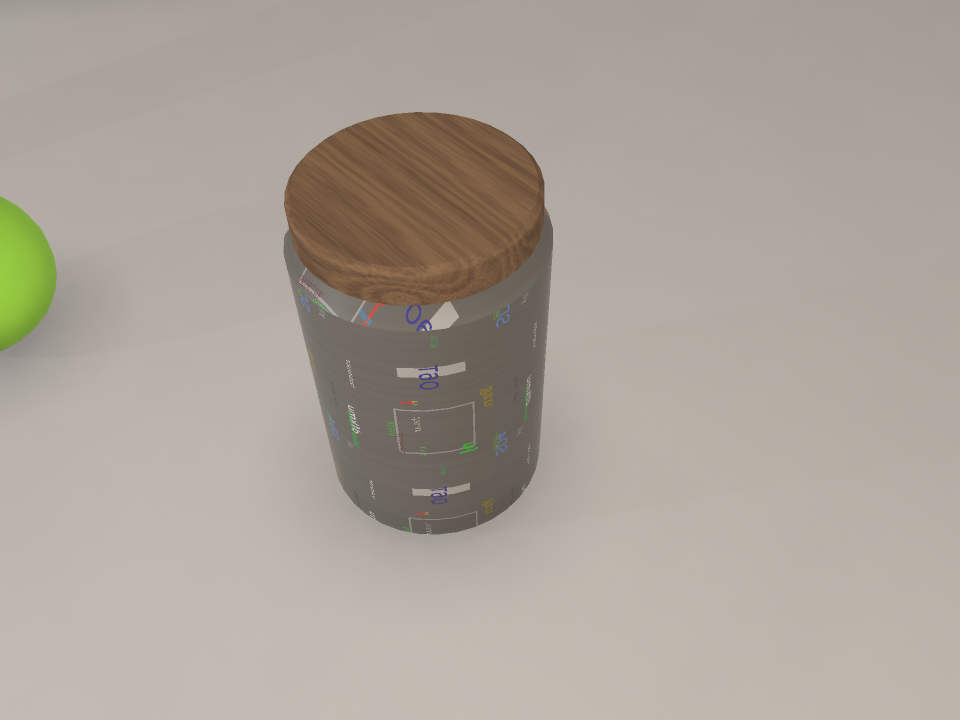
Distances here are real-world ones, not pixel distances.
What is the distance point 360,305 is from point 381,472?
0.081 m

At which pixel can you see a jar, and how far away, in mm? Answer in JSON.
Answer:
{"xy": [424, 313], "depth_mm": 250}

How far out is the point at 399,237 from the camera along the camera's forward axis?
0.809ft

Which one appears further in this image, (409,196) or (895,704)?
(895,704)

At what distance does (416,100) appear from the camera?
0.544 m

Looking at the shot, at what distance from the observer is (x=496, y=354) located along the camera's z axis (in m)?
0.269

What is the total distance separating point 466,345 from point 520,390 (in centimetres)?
4.2

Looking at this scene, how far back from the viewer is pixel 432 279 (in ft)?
0.788

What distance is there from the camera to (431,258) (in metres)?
0.241

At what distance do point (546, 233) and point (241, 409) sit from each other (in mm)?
179

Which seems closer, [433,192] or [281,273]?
[433,192]

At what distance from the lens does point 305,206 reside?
25.6cm

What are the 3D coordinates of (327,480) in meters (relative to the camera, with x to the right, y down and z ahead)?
(-0.063, 0.050, 0.360)

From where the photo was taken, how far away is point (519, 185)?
10.30 inches

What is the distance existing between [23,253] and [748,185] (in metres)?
0.366

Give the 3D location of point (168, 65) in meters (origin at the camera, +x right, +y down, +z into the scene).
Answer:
(-0.205, -0.194, 0.575)

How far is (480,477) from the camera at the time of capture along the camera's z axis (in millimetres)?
314

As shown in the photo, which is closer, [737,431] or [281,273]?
[737,431]
